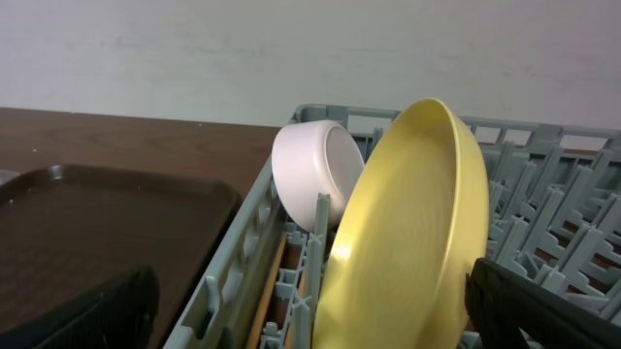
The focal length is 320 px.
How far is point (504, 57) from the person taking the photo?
1.718 ft

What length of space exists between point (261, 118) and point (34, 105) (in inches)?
18.85

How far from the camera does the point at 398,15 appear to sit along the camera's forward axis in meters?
0.507

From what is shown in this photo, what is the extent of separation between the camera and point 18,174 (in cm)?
41.5

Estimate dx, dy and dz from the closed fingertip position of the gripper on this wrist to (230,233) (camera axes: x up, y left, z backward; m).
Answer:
(-0.006, 0.052, -0.118)

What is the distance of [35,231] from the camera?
0.344m

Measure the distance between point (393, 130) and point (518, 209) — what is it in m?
0.267

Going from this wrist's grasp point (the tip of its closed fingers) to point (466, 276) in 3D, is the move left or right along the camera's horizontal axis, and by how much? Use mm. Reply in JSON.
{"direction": "right", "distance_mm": 54}

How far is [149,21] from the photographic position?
0.545 metres

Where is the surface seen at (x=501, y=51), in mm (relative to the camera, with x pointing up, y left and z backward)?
(202, -322, -520)

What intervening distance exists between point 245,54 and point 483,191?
1.706ft

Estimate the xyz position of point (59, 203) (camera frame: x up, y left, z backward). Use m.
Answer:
(-0.038, 0.308, -0.388)

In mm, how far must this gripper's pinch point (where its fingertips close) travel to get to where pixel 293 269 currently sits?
222

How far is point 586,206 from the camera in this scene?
0.398 meters

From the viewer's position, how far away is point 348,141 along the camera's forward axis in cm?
33.4

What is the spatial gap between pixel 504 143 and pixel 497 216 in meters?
0.112

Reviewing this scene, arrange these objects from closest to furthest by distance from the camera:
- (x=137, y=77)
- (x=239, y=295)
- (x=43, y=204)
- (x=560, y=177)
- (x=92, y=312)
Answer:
(x=92, y=312) → (x=239, y=295) → (x=43, y=204) → (x=560, y=177) → (x=137, y=77)

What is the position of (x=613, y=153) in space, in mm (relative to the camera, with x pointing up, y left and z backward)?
(25, -401, -409)

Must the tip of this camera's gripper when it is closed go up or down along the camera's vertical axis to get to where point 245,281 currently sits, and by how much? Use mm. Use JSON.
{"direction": "down", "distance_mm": 44}

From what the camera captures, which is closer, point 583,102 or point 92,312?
point 92,312

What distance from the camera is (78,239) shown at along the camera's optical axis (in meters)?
0.335

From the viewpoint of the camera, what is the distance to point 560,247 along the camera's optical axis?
33.4 cm

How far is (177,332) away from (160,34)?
0.552 meters

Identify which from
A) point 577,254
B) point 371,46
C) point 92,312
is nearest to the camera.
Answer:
point 92,312

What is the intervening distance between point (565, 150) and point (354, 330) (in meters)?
0.400

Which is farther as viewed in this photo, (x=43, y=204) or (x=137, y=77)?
(x=137, y=77)

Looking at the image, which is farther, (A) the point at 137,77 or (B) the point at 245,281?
(A) the point at 137,77
